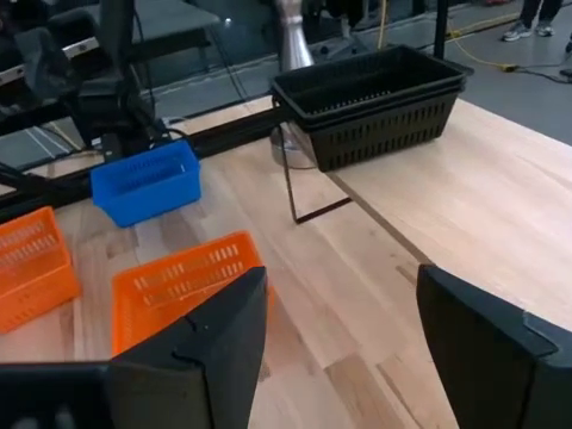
How much left-right adjustment before the fingers are lined up with the black basket seen at (374, 101)?
A) right 1.6 inches
B) left 1.6 inches
A)
How far must you still advance to be level with the black basket seen at (374, 101)?
A) 29.4 inches
B) 52.3 inches
C) 9.3 inches
D) 16.6 inches
C)
In the tool frame, what's the up-or-down component of the offset to the black basket seen at (374, 101) from the tool axis?
A) up 1.3 inches
B) down 1.3 inches
A)
